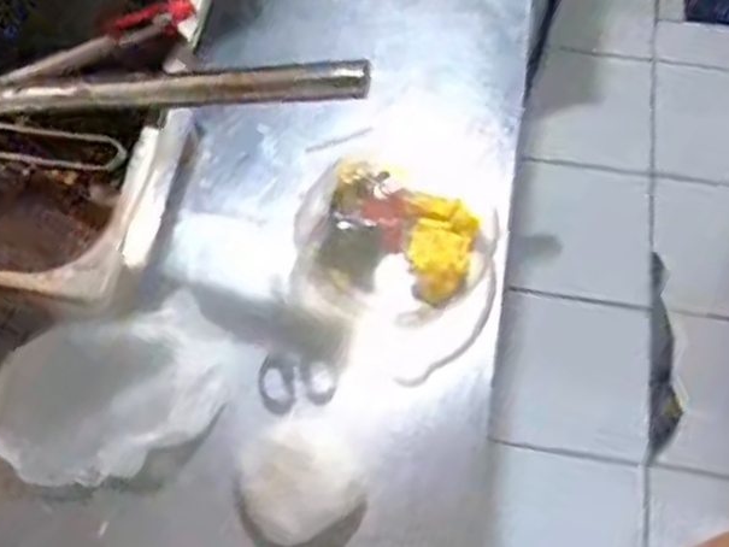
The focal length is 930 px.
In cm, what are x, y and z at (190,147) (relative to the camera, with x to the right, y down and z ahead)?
(-16.8, -12.2, 89.1)

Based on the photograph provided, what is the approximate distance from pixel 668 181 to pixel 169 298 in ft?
4.853

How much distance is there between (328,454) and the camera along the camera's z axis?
71.0cm

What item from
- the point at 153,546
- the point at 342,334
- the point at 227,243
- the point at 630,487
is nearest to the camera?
the point at 153,546

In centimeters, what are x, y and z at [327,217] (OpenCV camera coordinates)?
(-3.2, -4.8, 80.1)

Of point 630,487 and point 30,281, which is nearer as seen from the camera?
point 30,281

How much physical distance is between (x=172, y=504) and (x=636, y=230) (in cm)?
139.2

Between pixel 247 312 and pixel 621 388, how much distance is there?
120.6 centimetres

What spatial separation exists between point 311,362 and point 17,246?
270mm

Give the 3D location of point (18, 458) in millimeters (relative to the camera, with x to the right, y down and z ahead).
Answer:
(-265, 142, 701)

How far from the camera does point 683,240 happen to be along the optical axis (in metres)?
1.932

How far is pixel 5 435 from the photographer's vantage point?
2.294 ft

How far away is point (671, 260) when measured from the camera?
6.468 ft

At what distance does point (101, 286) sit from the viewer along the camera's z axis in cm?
64.7

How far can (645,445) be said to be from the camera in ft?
5.156

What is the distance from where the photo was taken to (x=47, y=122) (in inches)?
28.29

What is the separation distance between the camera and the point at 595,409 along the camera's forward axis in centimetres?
181.9

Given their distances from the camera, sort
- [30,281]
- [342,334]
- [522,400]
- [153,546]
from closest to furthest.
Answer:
[30,281] < [153,546] < [342,334] < [522,400]

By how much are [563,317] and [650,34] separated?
2.170 feet

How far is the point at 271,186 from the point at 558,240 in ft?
3.820

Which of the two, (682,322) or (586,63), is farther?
(586,63)

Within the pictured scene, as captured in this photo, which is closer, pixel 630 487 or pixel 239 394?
pixel 239 394

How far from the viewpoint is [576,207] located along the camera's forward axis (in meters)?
1.939
